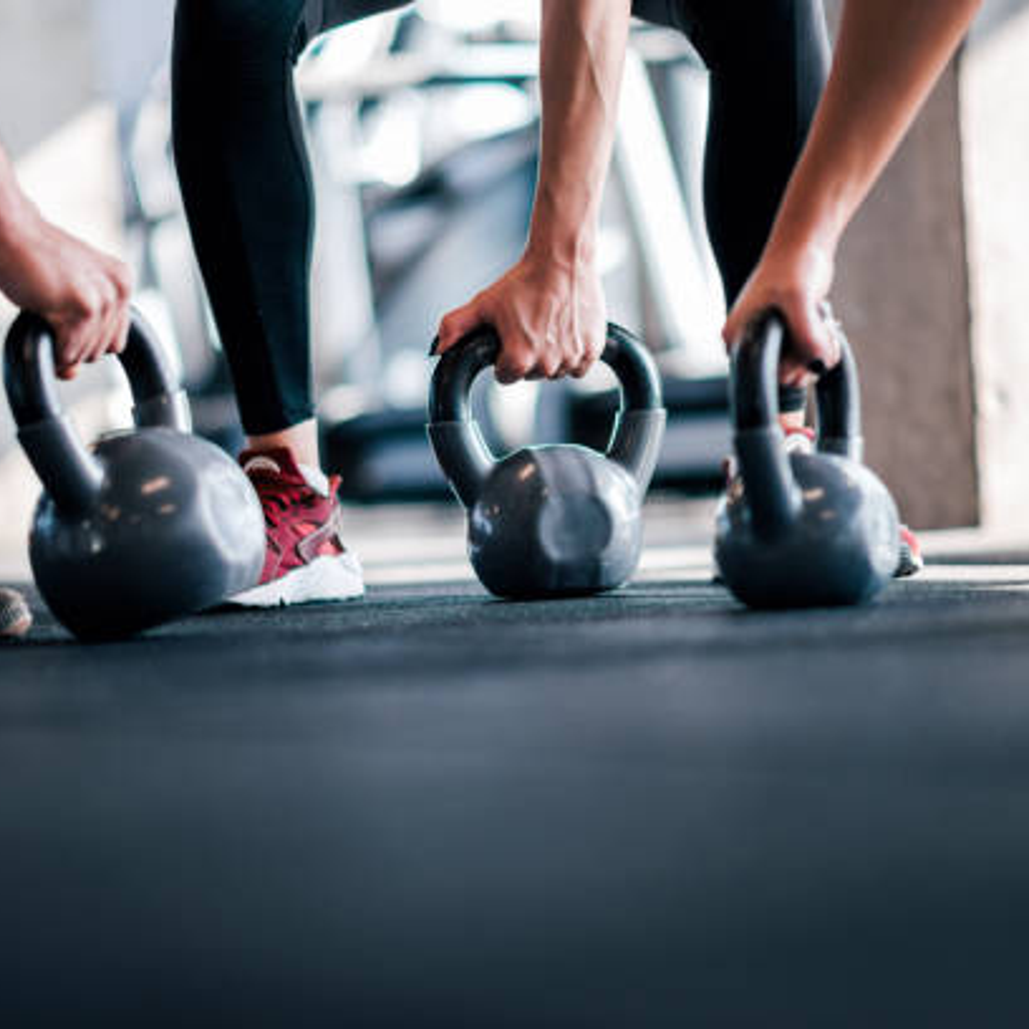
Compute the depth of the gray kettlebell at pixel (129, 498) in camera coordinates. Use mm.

Roughly 1589 mm from the viewpoint.

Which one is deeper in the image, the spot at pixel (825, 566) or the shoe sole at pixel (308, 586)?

The shoe sole at pixel (308, 586) is further away.

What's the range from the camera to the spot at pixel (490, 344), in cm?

It's roughly 183 cm from the lens.

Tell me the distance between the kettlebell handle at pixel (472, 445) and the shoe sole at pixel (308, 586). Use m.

0.20 m or so.

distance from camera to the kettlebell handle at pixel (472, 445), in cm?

187 cm or so.

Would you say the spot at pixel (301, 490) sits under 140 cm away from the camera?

no

